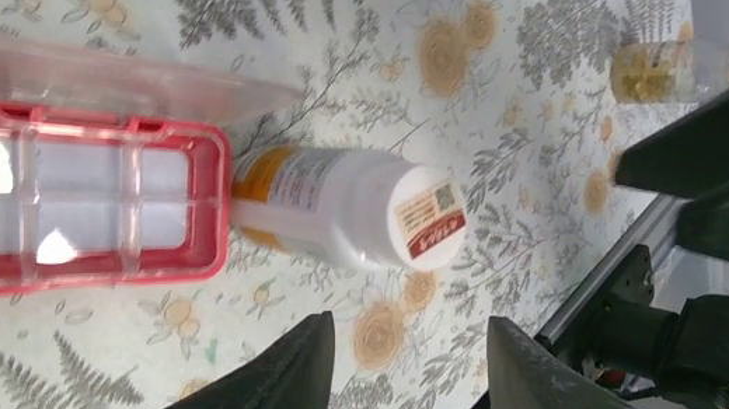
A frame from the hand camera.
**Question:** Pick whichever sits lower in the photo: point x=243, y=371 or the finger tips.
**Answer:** point x=243, y=371

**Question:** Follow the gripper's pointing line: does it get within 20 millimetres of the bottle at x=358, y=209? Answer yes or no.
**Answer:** no

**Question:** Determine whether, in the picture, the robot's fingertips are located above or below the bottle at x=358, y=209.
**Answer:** below

